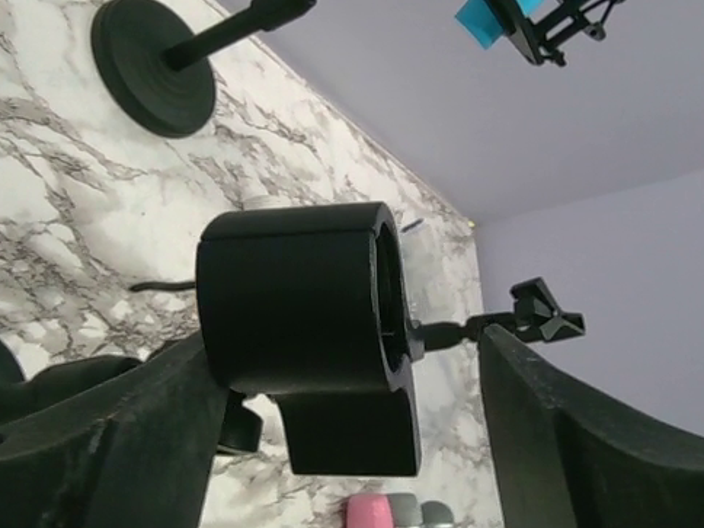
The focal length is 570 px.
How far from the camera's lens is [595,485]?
7.1 centimetres

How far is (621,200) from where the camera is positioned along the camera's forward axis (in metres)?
0.991

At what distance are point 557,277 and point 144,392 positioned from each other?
3.303ft

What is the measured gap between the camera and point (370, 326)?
113 mm

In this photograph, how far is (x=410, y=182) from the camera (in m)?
0.867

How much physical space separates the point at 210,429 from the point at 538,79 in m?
0.668

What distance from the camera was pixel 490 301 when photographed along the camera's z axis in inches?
41.98

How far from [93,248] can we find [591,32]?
1.070 feet

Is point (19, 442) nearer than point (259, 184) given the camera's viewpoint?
Yes

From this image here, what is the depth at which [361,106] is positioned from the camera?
728 mm

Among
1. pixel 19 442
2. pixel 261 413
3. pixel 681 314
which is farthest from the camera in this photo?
pixel 681 314

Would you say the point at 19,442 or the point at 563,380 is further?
the point at 563,380

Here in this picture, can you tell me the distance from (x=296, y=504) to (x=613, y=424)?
453 mm

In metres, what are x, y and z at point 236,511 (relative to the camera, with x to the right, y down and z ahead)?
(-0.087, 0.186, 0.430)

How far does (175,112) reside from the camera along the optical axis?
44.5 centimetres

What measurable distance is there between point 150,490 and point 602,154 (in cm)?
91.0

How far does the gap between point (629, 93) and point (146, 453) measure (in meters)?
0.779

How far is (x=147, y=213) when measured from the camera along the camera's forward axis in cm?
41.8

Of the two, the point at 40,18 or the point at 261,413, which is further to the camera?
the point at 261,413

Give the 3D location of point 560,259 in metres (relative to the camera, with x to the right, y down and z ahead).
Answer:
(0.381, -0.008, 1.022)

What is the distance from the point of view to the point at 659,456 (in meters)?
0.063

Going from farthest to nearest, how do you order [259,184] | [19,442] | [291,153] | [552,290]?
[552,290], [291,153], [259,184], [19,442]

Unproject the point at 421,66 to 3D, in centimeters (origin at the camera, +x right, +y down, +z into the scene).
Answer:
(8.0, -22.8, 65.4)
